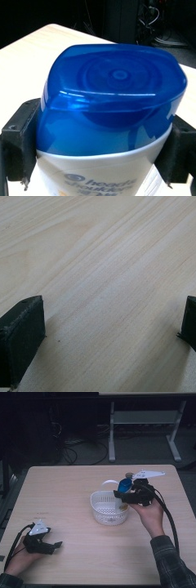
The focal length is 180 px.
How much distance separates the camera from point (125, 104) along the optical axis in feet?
0.19

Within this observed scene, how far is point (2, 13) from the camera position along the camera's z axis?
0.90 meters

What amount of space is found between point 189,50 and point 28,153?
5.764 ft

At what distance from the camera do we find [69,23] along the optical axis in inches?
50.76

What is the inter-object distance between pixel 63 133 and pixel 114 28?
4.517 ft

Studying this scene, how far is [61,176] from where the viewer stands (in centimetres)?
7.6

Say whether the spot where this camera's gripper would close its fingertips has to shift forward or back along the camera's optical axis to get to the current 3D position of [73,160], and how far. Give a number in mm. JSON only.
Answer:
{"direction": "back", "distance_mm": 45}

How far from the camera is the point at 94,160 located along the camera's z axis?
0.07 meters

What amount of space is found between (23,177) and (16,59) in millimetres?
447

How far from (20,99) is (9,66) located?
0.440 feet

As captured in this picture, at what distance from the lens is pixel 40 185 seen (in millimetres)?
238

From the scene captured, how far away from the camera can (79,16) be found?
131.2 cm

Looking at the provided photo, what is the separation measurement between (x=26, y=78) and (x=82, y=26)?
3.606 feet

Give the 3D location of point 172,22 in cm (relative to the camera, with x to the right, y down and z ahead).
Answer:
(62.8, -64.4, 160.7)

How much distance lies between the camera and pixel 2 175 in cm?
4.8

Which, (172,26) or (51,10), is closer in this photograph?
(51,10)

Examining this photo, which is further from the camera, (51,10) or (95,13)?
(95,13)

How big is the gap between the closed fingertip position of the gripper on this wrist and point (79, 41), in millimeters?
421

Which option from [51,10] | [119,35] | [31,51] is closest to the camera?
[31,51]

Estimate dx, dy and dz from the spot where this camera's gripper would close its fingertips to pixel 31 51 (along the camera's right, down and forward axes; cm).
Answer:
(-17.9, -13.8, 36.3)

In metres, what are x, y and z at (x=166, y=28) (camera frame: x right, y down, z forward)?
(0.599, -0.616, 1.675)

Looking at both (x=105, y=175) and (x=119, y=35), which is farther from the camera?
(x=119, y=35)

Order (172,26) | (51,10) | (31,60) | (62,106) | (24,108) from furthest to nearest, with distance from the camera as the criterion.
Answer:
1. (172,26)
2. (51,10)
3. (31,60)
4. (24,108)
5. (62,106)

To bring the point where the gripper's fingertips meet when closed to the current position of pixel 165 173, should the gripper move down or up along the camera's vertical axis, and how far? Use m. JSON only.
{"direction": "down", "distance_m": 0.027}

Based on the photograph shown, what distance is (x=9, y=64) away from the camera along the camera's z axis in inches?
17.18

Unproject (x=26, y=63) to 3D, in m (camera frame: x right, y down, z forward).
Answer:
(-0.184, -0.089, 0.436)
